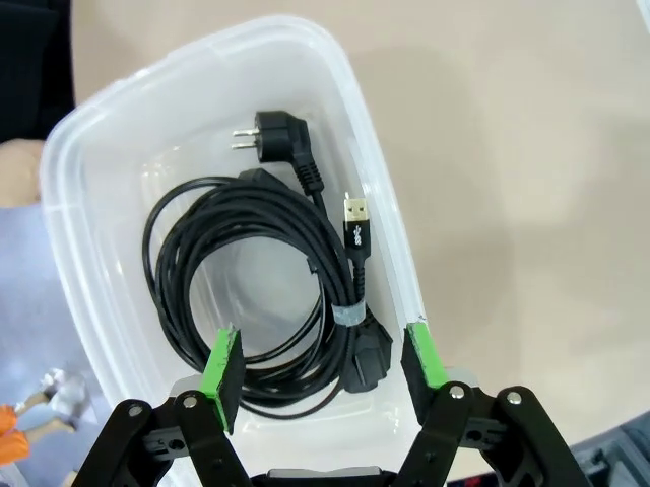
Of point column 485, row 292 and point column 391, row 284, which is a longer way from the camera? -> Point column 485, row 292.
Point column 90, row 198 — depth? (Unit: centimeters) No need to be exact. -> 23 centimetres.
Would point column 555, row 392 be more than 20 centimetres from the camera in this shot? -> Yes.
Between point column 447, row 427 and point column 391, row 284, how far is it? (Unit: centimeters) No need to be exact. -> 10 centimetres.
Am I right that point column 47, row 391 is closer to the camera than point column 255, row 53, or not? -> No.
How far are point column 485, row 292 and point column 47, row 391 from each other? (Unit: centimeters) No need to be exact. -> 225 centimetres.
